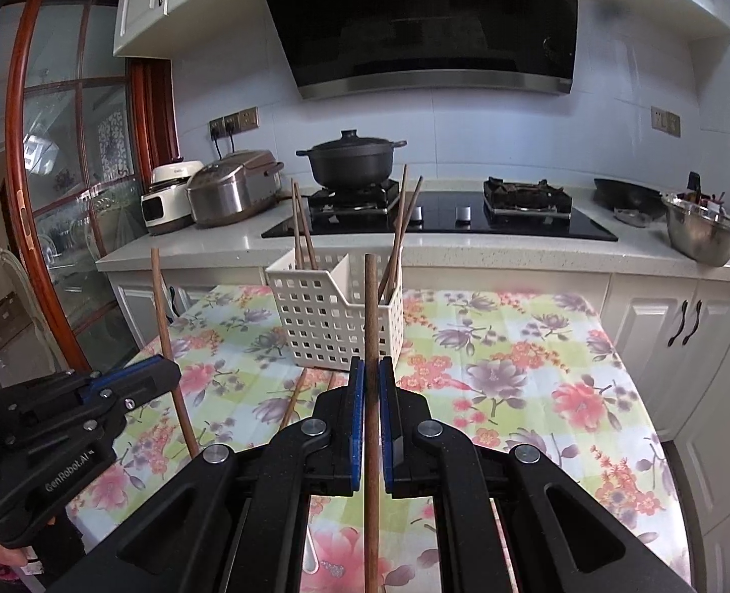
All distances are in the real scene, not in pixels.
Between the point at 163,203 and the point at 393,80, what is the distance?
0.874 meters

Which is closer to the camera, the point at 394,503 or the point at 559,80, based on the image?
the point at 394,503

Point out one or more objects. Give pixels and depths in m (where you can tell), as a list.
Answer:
- black lidded pot (351, 160): 0.699 m
- white counter (520, 253): 0.482 m
- steel bowl (704, 233)
- glass door (66, 211)

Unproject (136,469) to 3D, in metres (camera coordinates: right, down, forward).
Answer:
(-0.275, 0.208, 0.254)

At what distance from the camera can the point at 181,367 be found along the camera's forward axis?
0.430 meters

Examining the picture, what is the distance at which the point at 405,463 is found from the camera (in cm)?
7.1

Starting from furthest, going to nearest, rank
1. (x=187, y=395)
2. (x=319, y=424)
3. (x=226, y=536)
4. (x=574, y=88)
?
(x=574, y=88) → (x=187, y=395) → (x=319, y=424) → (x=226, y=536)

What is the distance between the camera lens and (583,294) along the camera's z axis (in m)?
0.501

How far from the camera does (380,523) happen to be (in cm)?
21.5

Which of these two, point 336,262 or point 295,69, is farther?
point 295,69

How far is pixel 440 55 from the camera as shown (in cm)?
69.2

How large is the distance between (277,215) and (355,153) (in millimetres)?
325

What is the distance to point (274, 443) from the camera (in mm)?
71

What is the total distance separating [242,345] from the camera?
1.562ft

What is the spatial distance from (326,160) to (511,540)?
2.564 feet

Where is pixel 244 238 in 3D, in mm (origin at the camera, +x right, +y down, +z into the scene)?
(-291, -138, 703)

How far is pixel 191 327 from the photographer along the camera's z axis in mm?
543

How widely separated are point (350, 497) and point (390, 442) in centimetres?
22.1
